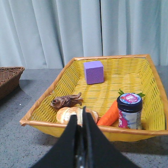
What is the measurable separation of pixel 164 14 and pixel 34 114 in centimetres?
60.3

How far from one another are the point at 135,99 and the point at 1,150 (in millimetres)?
300

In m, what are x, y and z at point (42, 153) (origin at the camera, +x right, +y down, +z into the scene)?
(-0.085, 0.141, 0.353)

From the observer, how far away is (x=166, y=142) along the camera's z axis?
0.352 metres

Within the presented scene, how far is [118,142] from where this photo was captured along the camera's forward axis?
36.1 cm

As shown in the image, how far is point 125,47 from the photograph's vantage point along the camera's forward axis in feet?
2.441

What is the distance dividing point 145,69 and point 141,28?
0.207 m

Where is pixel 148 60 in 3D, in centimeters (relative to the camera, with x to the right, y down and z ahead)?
(21.0, -7.8, 57.4)

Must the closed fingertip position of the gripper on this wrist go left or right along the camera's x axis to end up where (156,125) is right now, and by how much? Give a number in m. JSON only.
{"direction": "right", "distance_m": 0.140}

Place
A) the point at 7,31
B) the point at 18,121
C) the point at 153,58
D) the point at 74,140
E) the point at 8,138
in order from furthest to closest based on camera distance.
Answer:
the point at 7,31
the point at 153,58
the point at 18,121
the point at 8,138
the point at 74,140

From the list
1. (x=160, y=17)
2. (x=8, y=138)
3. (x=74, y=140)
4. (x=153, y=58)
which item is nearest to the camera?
(x=74, y=140)

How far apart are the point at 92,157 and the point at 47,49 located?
779 millimetres

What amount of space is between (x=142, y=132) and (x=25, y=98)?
40.6 cm

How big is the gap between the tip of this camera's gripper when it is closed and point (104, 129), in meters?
0.203

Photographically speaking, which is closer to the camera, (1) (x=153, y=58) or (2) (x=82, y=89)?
(2) (x=82, y=89)

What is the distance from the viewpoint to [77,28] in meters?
0.754

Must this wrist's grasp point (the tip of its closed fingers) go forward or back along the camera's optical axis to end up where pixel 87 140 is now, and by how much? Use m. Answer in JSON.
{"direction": "back", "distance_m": 0.035}

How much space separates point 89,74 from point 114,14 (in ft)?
0.955

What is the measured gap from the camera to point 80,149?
0.321 ft

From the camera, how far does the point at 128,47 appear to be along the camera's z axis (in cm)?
75.2

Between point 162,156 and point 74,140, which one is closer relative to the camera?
point 74,140

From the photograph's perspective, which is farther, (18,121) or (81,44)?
(81,44)

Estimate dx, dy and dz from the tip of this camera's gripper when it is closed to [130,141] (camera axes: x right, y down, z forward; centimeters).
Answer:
(9.2, 8.3, 22.8)

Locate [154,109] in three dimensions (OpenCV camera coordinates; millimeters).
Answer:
(154, 56, 389)

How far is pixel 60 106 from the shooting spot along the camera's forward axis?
16.81 inches

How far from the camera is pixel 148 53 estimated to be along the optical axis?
2.421 feet

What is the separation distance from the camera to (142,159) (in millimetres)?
321
